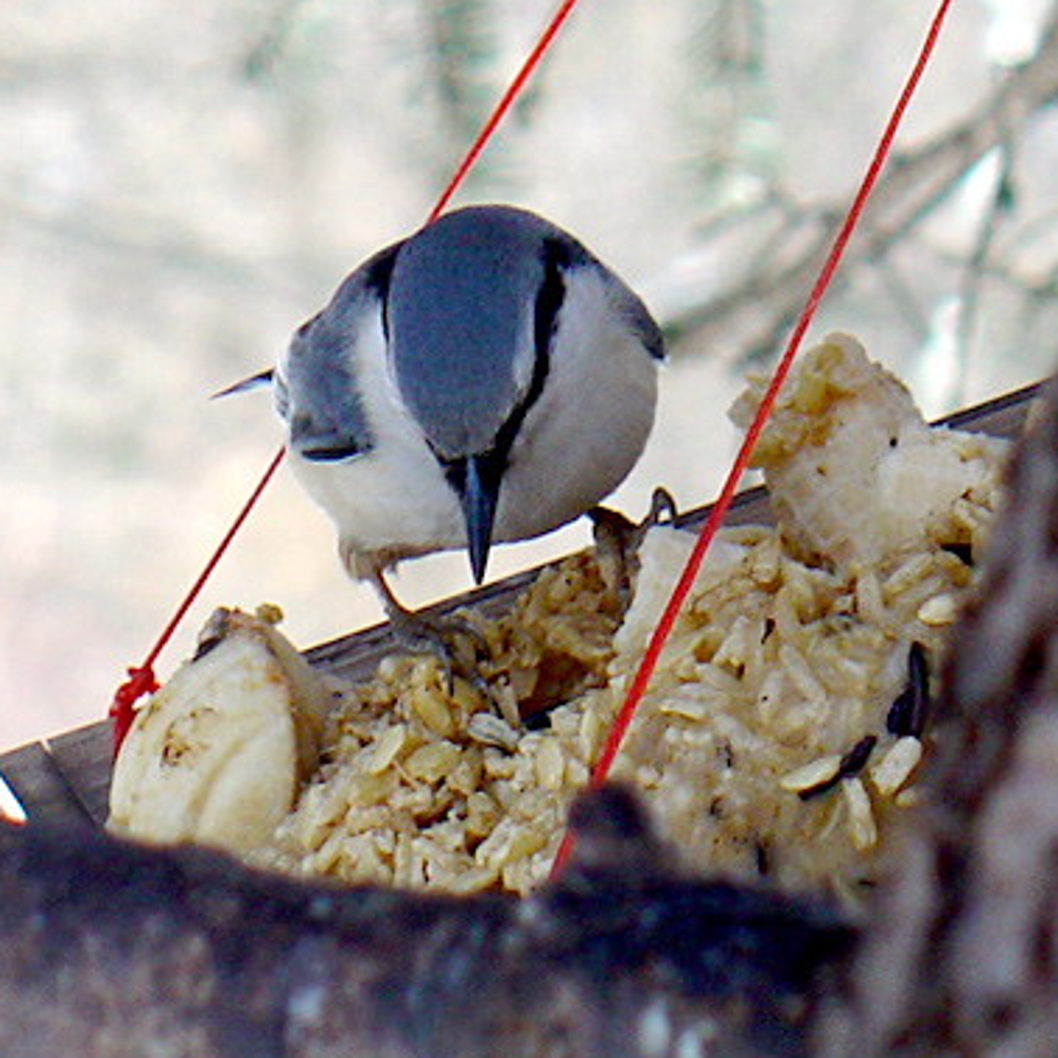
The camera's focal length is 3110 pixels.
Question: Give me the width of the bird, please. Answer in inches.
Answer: In reality, the bird is 2.3 inches wide.

